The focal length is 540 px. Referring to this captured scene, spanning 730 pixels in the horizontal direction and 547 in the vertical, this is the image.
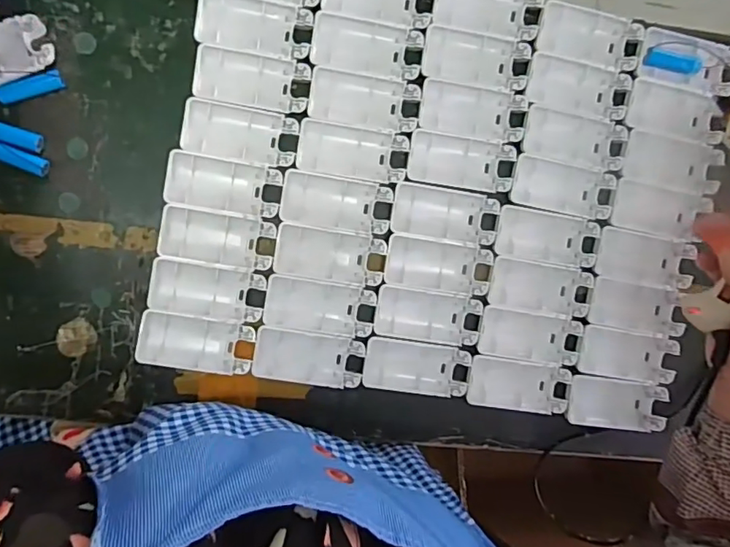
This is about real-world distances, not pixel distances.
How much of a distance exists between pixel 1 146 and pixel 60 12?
0.121 m

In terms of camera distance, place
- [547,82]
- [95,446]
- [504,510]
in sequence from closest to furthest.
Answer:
[95,446] < [547,82] < [504,510]

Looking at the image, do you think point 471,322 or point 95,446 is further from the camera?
point 471,322

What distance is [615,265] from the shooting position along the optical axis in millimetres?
495

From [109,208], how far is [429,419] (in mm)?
335

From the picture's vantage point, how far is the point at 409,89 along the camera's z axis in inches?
18.36

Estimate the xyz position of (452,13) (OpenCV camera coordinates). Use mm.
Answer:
(75, -225, 470)

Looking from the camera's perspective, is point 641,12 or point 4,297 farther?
point 641,12

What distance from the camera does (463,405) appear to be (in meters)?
0.485

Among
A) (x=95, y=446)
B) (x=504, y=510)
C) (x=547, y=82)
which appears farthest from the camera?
(x=504, y=510)

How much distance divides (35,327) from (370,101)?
34.5cm

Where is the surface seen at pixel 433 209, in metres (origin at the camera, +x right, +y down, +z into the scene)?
(0.061, -0.057, 0.482)

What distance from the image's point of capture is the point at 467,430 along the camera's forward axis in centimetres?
49.7

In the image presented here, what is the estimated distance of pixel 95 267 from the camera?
450 millimetres

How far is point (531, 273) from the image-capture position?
49.5 cm

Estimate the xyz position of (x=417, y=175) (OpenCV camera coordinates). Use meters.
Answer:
(0.045, -0.085, 0.472)

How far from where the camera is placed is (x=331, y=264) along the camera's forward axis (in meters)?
0.473

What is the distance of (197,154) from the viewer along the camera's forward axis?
1.467 feet

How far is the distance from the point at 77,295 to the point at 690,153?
562mm

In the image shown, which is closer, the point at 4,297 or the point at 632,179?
the point at 4,297

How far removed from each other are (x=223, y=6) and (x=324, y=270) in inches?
9.34

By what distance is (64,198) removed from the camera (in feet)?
1.456

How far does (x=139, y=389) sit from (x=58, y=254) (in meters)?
0.133
